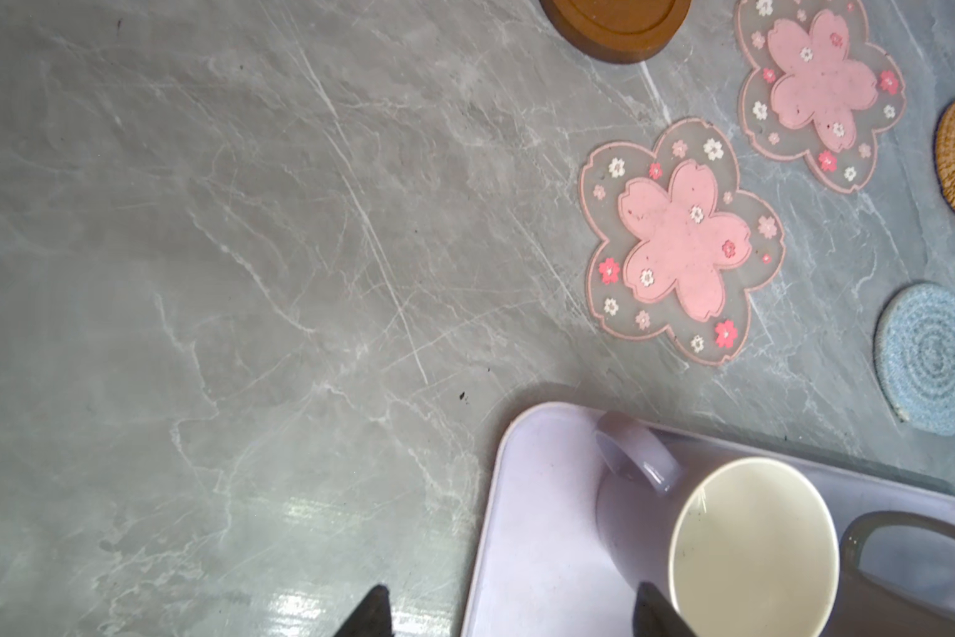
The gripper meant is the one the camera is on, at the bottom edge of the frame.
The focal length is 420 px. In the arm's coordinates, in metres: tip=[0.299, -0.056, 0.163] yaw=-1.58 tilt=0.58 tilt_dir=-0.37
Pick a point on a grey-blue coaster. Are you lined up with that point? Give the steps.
Grey-blue coaster: pixel (931, 356)
Going straight down, the gripper lands at: (450, 485)
Gap right in the picture ≈ 0.358 m
Gap up in the picture ≈ 0.074 m
Picture right, in the arm's axes = (cos(yaw), sin(yaw)) = (cos(-1.58), sin(-1.58)) = (-0.009, -1.000)
Picture up, in the arm's axes = (-sin(yaw), cos(yaw)) = (1.000, -0.009)
Move = gap right × picture right + gap up × picture up = 0.358 × (-0.009, -1.000) + 0.074 × (1.000, -0.009) = (0.071, -0.359) m
New position = tip + move = (0.299, -0.056) + (0.071, -0.359) = (0.370, -0.415) m
Length of the move = √(0.071² + (-0.359)²) = 0.366 m
Lined up (within 0.02 m)? 0.366 ≥ 0.02, so no
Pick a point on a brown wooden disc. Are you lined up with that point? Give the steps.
Brown wooden disc: pixel (614, 29)
Going straight down, the gripper lands at: (450, 485)
Gap right in the picture ≈ 0.101 m
Gap up in the picture ≈ 0.265 m
Picture right, in the arm's axes = (cos(yaw), sin(yaw)) = (cos(-1.58), sin(-1.58)) = (-0.009, -1.000)
Picture up, in the arm's axes = (-sin(yaw), cos(yaw)) = (1.000, -0.009)
Move = gap right × picture right + gap up × picture up = 0.101 × (-0.009, -1.000) + 0.265 × (1.000, -0.009) = (0.264, -0.103) m
New position = tip + move = (0.299, -0.056) + (0.264, -0.103) = (0.563, -0.159) m
Length of the move = √(0.264² + (-0.103)²) = 0.283 m
Lined up (within 0.02 m)? 0.283 ≥ 0.02, so no
